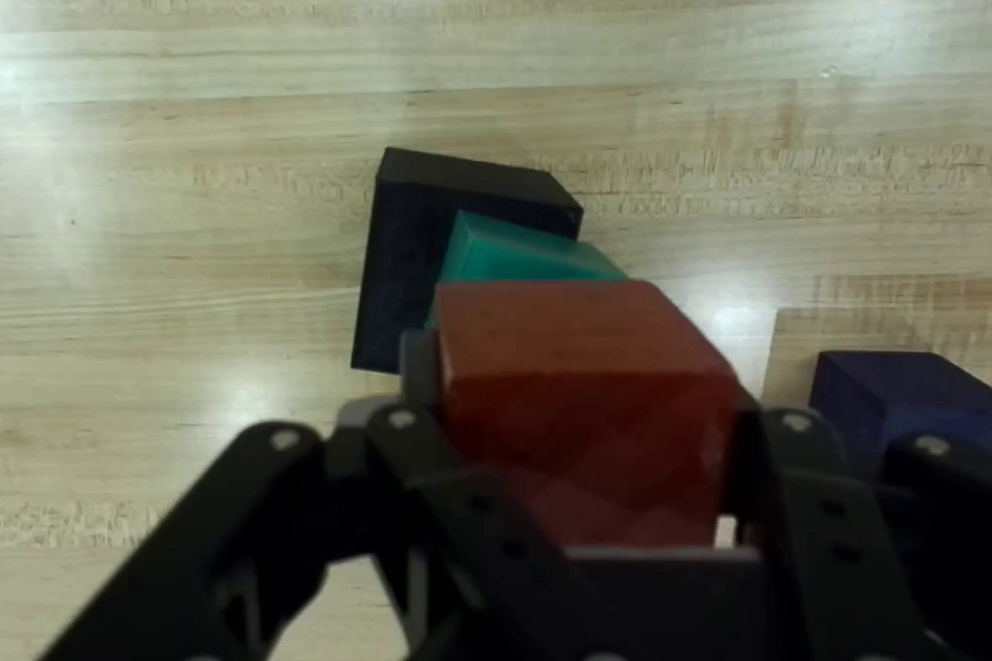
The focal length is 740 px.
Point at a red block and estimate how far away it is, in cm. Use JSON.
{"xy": [586, 409], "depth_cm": 12.9}
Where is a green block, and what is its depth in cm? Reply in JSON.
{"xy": [531, 257], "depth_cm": 19.1}
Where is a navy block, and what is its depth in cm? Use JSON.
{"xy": [918, 393], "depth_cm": 27.8}
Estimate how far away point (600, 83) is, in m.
0.282
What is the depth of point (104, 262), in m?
0.313
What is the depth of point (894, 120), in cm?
28.3
